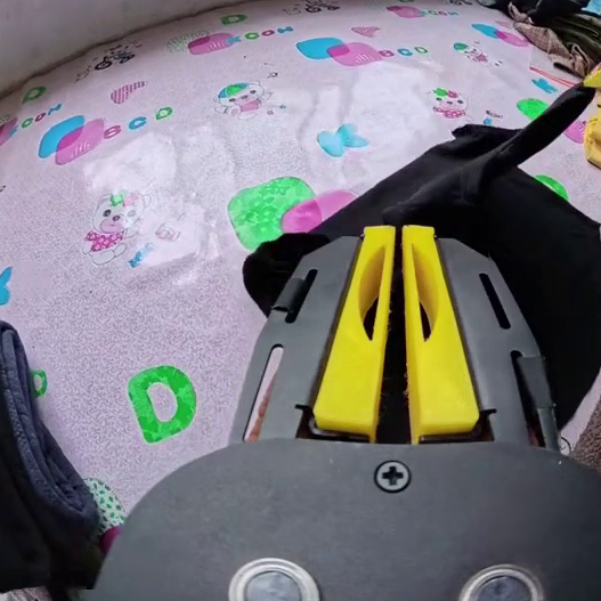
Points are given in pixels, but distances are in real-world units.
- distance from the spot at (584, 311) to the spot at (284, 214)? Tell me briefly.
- Straight-line distance, the spot at (584, 311) to the spot at (284, 214): 451mm.
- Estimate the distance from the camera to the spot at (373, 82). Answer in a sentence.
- Measured from the camera, the spot at (373, 82) is 552mm away.
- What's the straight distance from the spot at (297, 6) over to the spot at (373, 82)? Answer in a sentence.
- The vector from the spot at (297, 6) to the spot at (373, 82) has a length of 545mm.
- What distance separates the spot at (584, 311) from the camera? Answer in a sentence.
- The distance between the lens and the spot at (584, 311) is 330mm.
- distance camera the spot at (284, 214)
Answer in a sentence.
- The depth at the spot at (284, 214) is 435mm.
